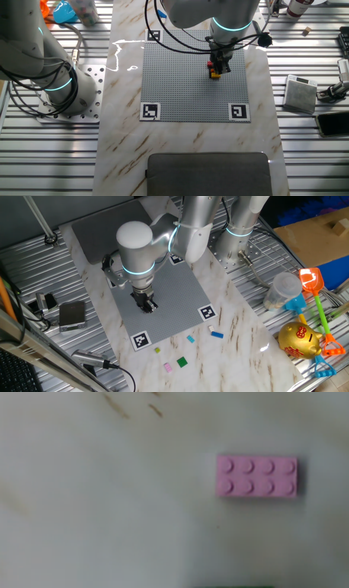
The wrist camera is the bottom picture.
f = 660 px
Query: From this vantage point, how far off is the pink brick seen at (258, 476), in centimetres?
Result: approximately 25.7 centimetres
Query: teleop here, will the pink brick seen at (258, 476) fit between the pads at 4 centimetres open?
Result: yes
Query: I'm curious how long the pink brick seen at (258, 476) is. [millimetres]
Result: approximately 32 millimetres
